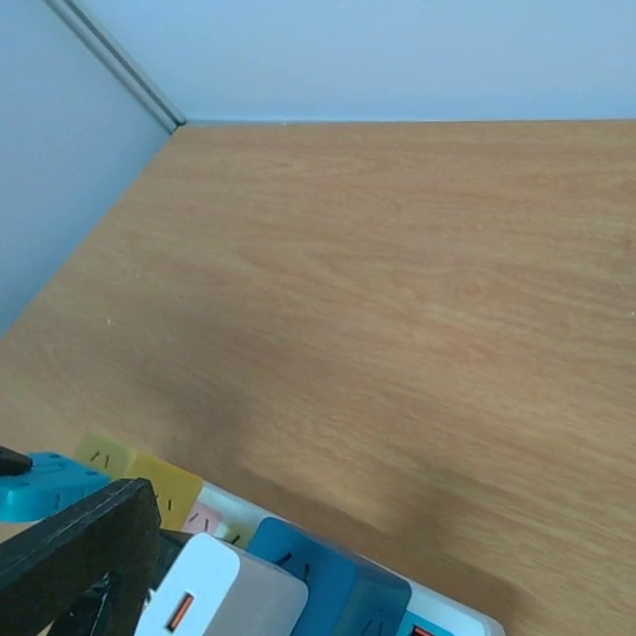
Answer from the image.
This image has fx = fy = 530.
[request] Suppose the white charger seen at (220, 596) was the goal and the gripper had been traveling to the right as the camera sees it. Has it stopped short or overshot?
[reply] overshot
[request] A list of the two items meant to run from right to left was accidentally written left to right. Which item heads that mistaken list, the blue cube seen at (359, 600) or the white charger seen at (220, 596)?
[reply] the white charger
